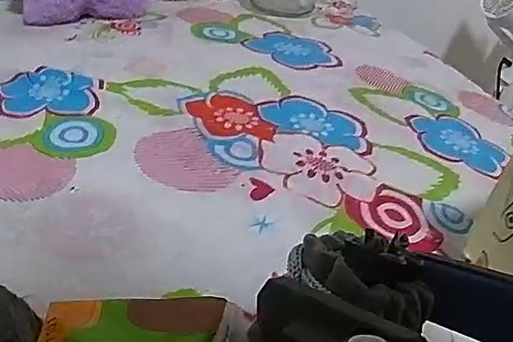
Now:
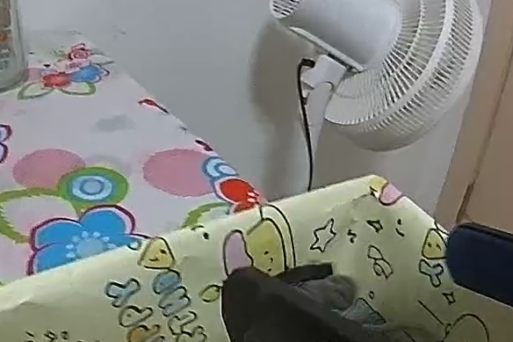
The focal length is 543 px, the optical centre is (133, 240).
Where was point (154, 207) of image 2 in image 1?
[485, 125]
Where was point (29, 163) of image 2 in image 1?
[366, 72]
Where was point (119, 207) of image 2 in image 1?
[460, 119]
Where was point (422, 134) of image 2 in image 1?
out of view
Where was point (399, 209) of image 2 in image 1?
out of view
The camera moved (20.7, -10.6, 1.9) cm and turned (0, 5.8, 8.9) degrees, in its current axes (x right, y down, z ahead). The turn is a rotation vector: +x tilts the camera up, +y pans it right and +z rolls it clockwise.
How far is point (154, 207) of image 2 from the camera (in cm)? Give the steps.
Match in image 1: (485, 125)
Lens distortion: too large to triangulate
Depth by eye ~ 35.6 cm
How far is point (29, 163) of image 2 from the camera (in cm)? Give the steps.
Match in image 1: (366, 72)
Lens distortion: too large to triangulate
Depth by eye ~ 40.5 cm
